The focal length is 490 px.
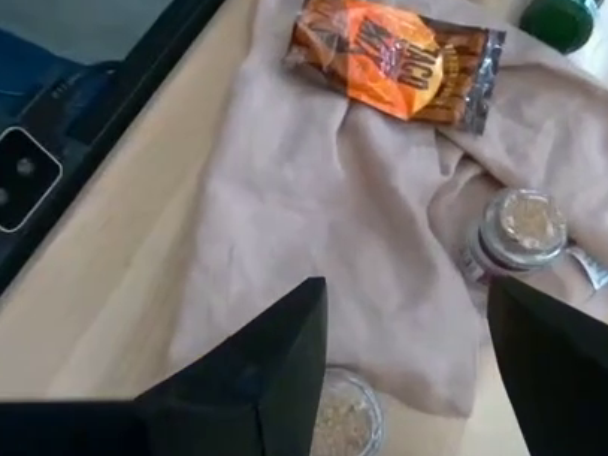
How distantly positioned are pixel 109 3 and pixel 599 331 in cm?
148.0

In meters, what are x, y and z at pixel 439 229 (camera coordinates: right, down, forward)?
(0.073, 0.001, 0.254)

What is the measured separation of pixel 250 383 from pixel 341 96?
0.239 m

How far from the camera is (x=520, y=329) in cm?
8.3

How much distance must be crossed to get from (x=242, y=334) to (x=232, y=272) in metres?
0.152

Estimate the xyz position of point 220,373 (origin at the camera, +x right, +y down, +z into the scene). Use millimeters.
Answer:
(-11, 19, 66)

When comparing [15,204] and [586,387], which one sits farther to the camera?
[15,204]

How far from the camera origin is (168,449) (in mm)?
41

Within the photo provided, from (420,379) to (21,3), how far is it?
148.5 cm

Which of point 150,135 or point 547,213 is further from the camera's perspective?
point 150,135

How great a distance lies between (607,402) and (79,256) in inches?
10.30

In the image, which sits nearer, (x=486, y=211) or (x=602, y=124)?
(x=486, y=211)

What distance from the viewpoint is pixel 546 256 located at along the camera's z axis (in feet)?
0.663

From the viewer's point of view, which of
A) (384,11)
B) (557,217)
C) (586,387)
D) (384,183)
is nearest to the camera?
(586,387)

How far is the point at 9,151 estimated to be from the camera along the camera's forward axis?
0.237 meters

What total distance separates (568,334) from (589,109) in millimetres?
243

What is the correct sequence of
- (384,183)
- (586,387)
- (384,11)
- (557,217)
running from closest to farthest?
1. (586,387)
2. (557,217)
3. (384,183)
4. (384,11)

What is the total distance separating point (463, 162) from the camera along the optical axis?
0.267 metres

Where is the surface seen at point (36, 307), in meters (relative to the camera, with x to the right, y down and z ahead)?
(-0.133, 0.040, 0.260)

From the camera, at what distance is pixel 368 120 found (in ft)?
0.890

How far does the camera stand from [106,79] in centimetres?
30.4

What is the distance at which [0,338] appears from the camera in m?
0.256

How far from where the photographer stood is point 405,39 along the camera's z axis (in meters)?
0.288
